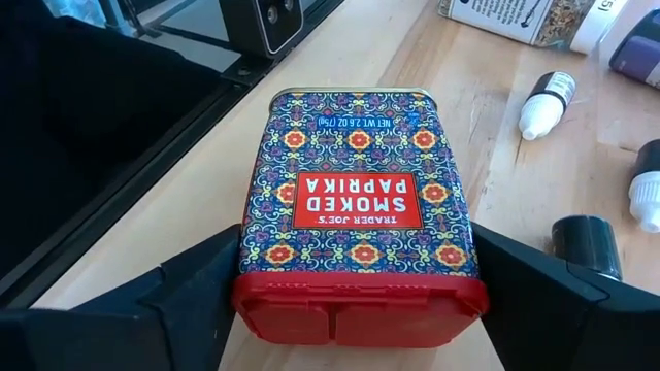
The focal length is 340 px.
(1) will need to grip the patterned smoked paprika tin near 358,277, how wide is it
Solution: The patterned smoked paprika tin near 358,277: about 2.5 in.
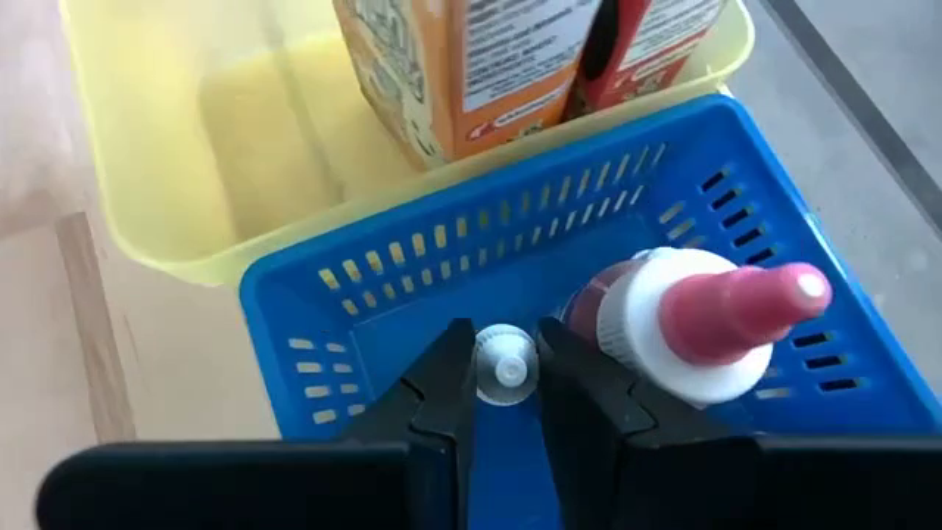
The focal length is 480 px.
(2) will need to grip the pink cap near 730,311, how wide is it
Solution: The pink cap near 730,311: about 0.4 in.
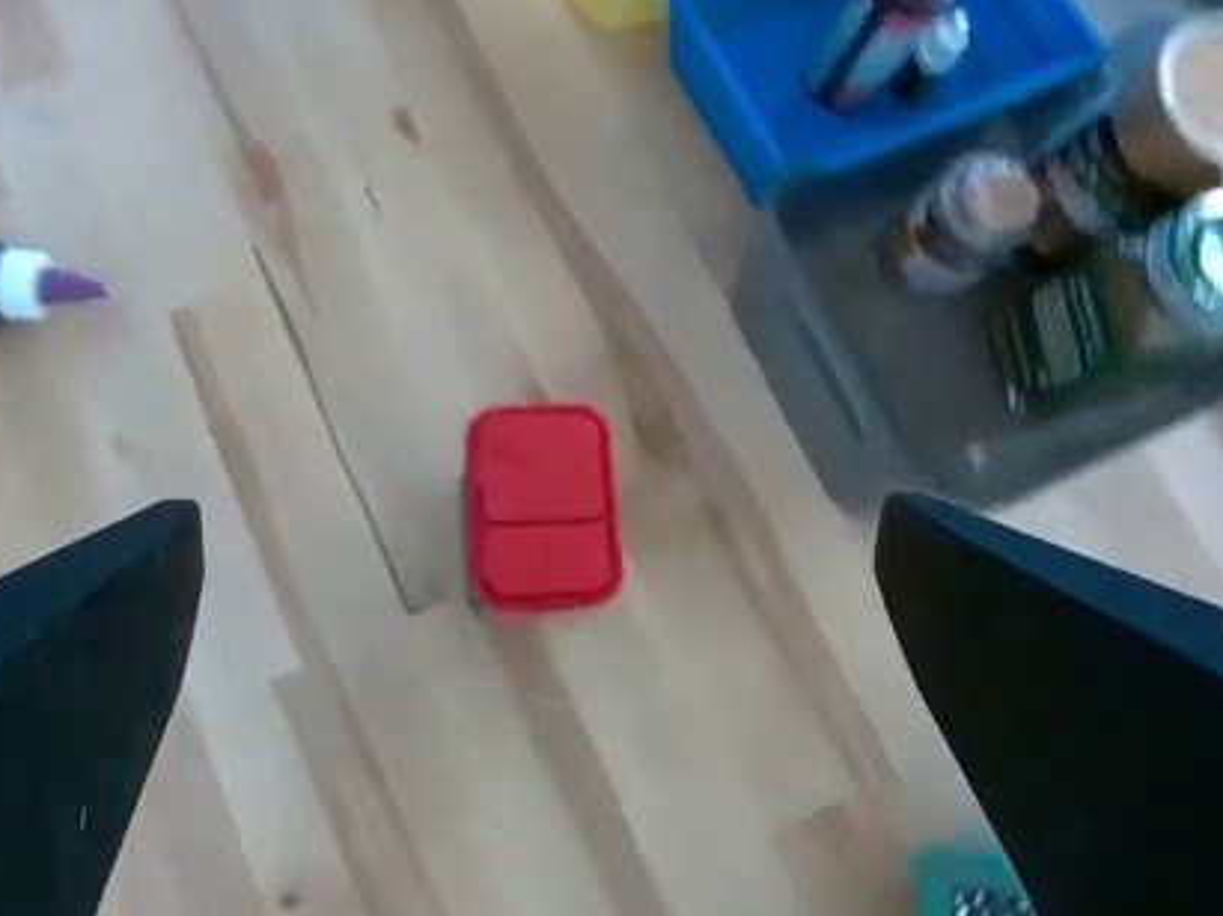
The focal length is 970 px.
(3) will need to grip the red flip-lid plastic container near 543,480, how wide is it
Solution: The red flip-lid plastic container near 543,480: about 1.8 in.
